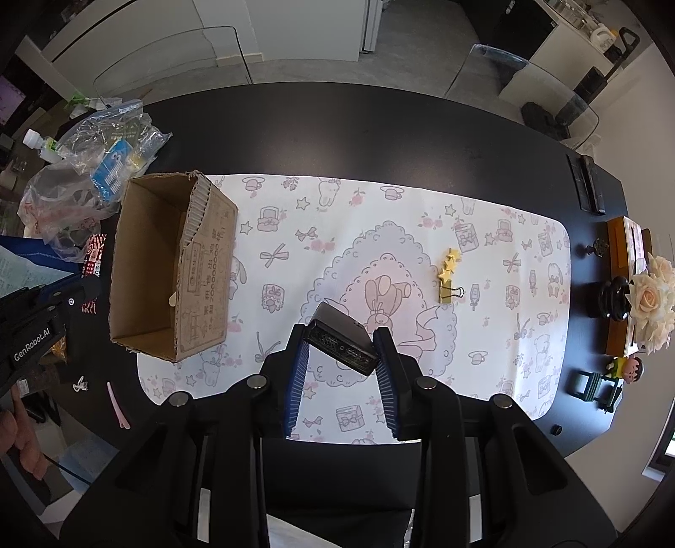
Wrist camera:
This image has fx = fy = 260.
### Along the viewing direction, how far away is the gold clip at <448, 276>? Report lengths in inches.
It's 13.6 inches away.

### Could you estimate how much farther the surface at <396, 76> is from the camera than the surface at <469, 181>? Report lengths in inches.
I'd say 33.0 inches.

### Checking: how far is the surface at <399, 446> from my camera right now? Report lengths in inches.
13.0 inches, roughly.

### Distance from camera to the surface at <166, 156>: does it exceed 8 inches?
Yes

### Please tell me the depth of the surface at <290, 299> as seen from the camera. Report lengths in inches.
Roughly 13.8 inches.

